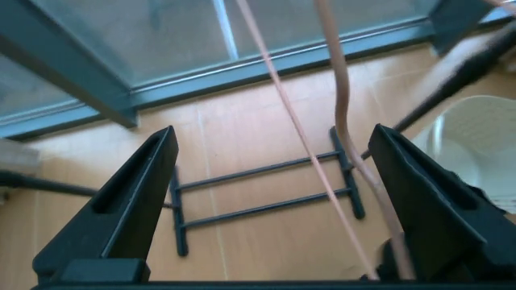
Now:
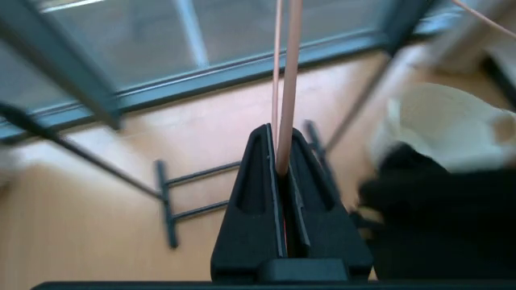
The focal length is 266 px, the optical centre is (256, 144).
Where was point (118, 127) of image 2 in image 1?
[131, 125]
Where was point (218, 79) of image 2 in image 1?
[236, 76]
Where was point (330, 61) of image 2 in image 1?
[366, 56]
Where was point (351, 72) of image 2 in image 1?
[387, 69]
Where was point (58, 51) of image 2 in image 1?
[60, 53]
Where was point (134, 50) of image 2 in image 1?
[144, 46]
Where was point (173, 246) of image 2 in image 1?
[182, 254]
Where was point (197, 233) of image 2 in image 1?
[208, 242]
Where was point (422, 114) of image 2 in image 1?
[475, 127]
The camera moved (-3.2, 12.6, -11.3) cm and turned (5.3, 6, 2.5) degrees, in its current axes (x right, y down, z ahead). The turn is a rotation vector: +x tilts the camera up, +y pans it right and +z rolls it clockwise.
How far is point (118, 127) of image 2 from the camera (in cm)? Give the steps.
In image 1: (131, 125)
Lens distortion: small
With the camera's turn undone = (131, 125) rotated by (-5.3, -6, -2.5) degrees = (95, 156)
Parallax in y = 156 - 127 = 29 px
Pixels from centre = 156 - 144 = 12 px
Depth = (focal length * move down - pixels from centre * move ahead) / parallax = (266 * 12.6 - 12 * (-11.3)) / 29 = (3351.6 - (-135.6)) / 29 = 3487.2 / 29 = 120.2 cm
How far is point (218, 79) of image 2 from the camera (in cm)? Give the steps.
In image 1: (236, 76)
Lens distortion: small
With the camera's turn undone = (236, 76) rotated by (-5.3, -6, -2.5) degrees = (206, 102)
Parallax in y = 102 - 79 = 23 px
Pixels from centre = 102 - 144 = -42 px
Depth = (focal length * move down - pixels from centre * move ahead) / parallax = (266 * 12.6 - (-42) * (-11.3)) / 23 = (3351.6 - 474.6) / 23 = 2877 / 23 = 125.1 cm
